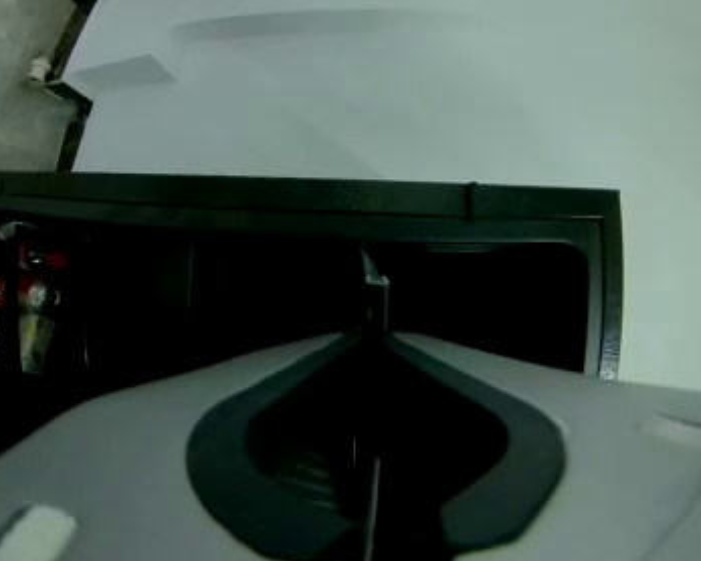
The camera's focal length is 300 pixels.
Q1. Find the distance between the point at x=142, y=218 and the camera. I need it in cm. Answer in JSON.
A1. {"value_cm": 17.6}

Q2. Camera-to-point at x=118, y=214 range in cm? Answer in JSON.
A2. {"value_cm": 17.6}

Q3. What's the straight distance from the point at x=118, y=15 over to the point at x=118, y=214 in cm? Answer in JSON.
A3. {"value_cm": 84.4}

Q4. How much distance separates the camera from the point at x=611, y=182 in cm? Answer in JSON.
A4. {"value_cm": 52.3}

